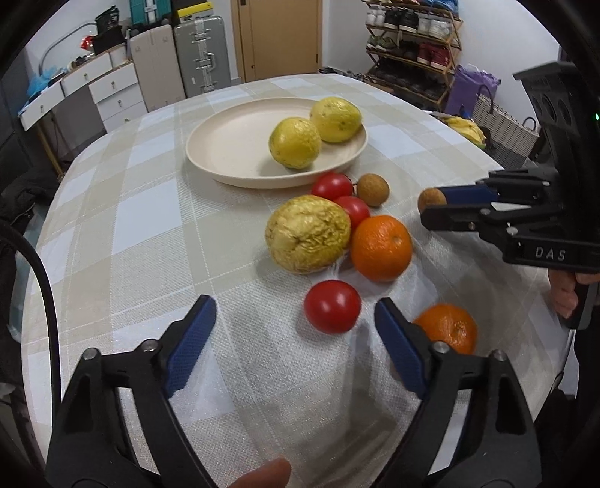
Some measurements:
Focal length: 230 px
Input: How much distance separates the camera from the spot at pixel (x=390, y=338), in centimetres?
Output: 9 centimetres.
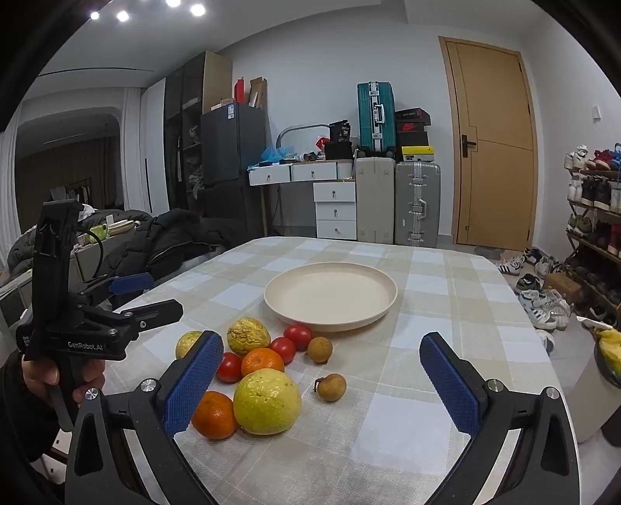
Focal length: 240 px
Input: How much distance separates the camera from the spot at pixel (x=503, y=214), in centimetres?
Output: 235 centimetres.
